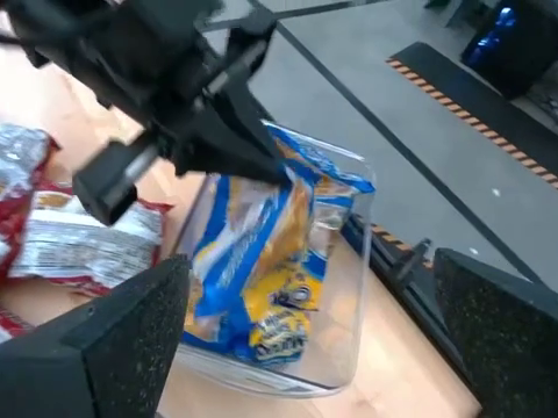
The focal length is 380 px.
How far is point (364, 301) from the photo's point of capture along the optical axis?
1.350ft

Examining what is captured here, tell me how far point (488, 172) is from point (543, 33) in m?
0.995

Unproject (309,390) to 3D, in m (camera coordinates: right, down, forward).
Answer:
(0.021, 0.124, 0.256)

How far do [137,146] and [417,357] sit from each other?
13.58 inches

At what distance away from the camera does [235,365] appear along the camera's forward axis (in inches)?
10.12

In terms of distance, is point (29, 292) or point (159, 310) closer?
point (159, 310)

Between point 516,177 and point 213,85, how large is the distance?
2.221 meters

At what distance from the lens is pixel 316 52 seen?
89.00 inches

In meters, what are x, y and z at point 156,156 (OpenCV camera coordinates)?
(-0.075, -0.032, 0.228)

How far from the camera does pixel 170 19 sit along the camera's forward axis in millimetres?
193

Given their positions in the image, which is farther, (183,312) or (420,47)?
(420,47)

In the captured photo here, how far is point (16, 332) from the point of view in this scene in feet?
0.980

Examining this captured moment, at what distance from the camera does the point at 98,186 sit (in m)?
0.196

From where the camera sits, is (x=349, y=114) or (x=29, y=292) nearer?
(x=29, y=292)

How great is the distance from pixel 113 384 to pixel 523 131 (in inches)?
107.87

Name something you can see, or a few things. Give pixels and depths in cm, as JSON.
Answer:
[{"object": "blue-and-yellow noodle packet", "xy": [294, 191], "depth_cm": 24.9}]

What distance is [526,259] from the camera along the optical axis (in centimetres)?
169.6

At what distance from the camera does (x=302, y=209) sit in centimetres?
25.8
